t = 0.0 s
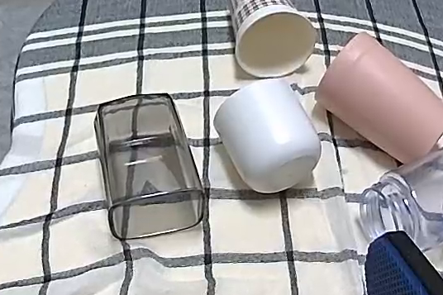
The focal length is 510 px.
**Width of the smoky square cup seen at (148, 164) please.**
72 mm

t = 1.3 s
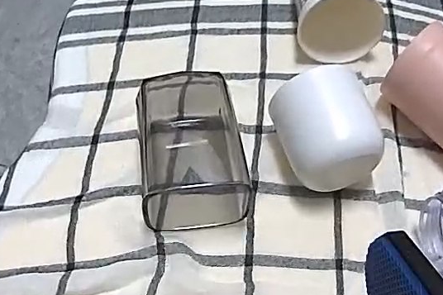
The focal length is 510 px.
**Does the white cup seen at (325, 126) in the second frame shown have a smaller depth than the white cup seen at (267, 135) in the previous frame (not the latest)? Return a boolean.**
true

